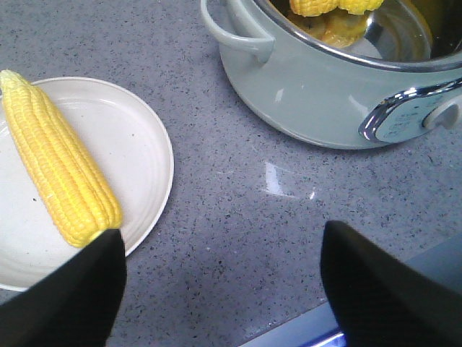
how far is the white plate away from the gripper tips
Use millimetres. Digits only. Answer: 256
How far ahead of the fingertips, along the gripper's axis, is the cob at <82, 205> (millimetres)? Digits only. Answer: 141
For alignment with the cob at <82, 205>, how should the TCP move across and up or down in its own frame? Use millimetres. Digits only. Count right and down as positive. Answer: (-106, 62)
